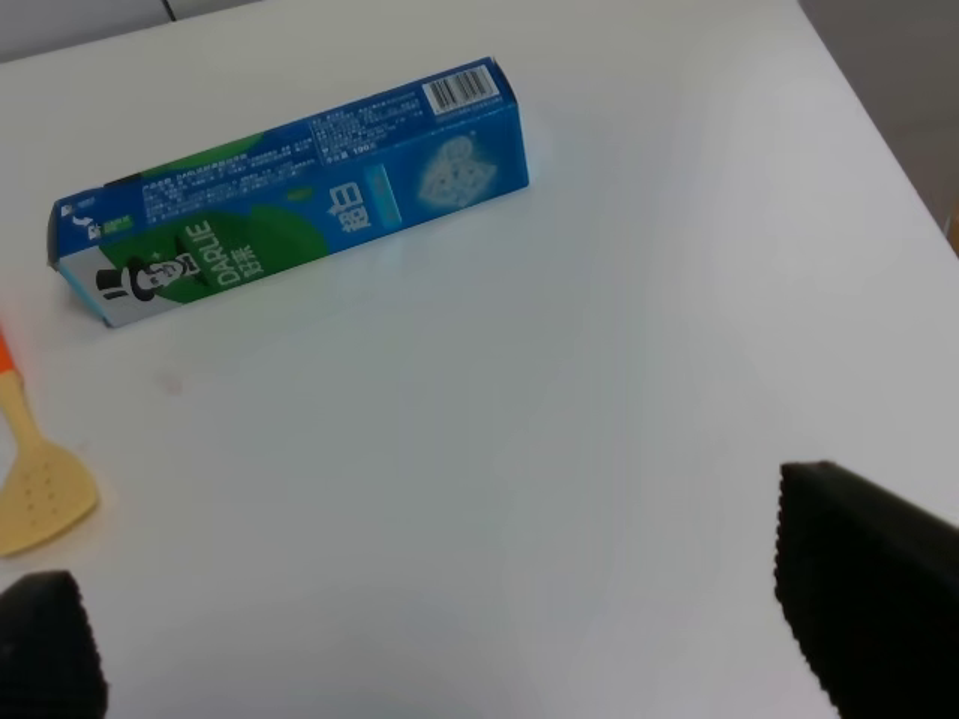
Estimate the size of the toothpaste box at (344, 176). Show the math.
Actual size: about 22.6 cm
Edges: (60, 272), (519, 118)
Size in the image = sqrt((519 - 60)^2 + (272 - 118)^2) = 484 px
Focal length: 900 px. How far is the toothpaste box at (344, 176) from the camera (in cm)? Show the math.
Distance from the camera = focal length * actual size / size in the image = 900 * 22.6 / 484 = 42.0 cm
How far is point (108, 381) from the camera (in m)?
0.43
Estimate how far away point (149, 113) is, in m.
0.55
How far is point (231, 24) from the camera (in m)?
0.61
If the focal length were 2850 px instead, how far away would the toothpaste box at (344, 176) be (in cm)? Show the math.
Distance from the camera = focal length * actual size / size in the image = 2850 * 22.6 / 484 = 133.1 cm
